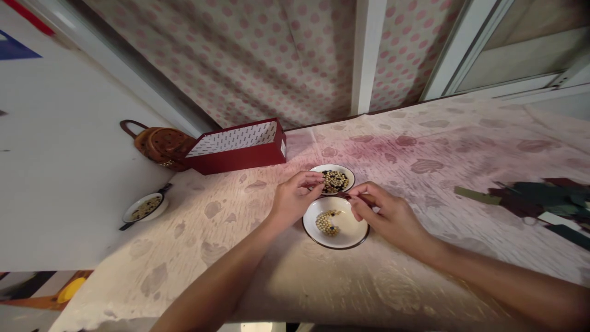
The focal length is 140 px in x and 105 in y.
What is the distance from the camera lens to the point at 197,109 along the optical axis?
0.836 m

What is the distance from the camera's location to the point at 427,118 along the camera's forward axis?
18.31 inches

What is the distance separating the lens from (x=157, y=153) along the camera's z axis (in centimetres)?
51.7

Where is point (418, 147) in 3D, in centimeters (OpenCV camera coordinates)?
(34.9, -5.9, 38.5)

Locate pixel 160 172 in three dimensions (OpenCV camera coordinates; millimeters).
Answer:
(-486, 41, 548)

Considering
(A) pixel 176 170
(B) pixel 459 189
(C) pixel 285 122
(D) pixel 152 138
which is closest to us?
(B) pixel 459 189

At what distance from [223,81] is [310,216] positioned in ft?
2.378

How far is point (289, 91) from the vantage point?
0.652 m

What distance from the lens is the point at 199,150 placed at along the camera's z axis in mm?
549

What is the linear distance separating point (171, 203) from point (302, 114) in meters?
0.721

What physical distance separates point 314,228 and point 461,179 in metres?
0.326

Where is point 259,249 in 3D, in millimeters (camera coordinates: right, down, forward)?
(-45, 178, 226)

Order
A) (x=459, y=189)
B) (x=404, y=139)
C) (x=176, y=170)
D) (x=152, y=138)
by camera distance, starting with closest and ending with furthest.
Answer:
(x=459, y=189) → (x=404, y=139) → (x=152, y=138) → (x=176, y=170)

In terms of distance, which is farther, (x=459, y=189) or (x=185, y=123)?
(x=185, y=123)

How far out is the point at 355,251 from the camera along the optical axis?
0.802 ft

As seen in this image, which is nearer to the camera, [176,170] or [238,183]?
[238,183]

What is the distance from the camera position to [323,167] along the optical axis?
361 mm

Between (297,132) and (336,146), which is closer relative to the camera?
(336,146)

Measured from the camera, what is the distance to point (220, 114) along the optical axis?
72.7cm

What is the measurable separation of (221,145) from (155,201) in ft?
1.144

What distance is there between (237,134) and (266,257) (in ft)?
1.760

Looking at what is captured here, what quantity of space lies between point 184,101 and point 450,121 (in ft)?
3.677

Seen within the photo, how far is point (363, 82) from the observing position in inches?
19.83
